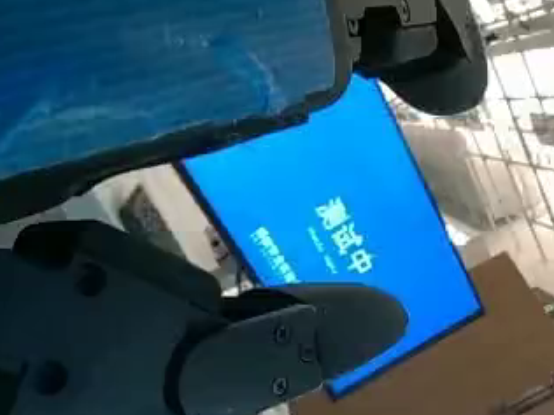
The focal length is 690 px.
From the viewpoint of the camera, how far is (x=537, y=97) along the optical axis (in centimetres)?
480.4

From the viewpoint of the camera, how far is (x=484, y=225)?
5406mm

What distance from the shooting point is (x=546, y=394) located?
3.356 metres

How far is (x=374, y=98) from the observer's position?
3.605 ft

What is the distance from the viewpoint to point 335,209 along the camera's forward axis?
1.158 metres

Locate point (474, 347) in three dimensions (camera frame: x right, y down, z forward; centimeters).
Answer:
(101.7, 72.0, 341.5)

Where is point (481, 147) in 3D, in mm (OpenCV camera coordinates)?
(1633, -475, 5441)

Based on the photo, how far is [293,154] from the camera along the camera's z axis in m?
1.120

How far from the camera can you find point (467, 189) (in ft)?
17.824

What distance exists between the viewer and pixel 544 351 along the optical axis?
133.61 inches

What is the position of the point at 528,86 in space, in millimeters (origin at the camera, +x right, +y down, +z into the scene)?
(1801, -865, 4881)

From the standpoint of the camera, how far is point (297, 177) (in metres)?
1.133
